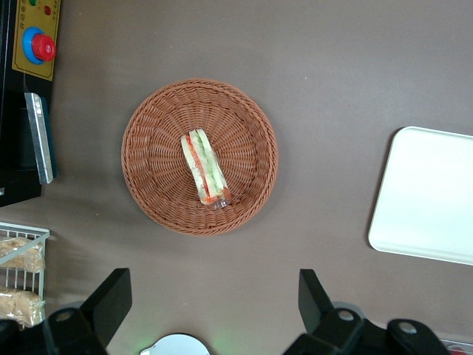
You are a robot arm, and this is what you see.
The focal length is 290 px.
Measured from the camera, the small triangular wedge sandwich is 0.495 m away.
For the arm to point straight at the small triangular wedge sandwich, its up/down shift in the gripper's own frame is 0.020 m up.
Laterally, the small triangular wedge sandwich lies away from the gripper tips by 0.044 m to the left.
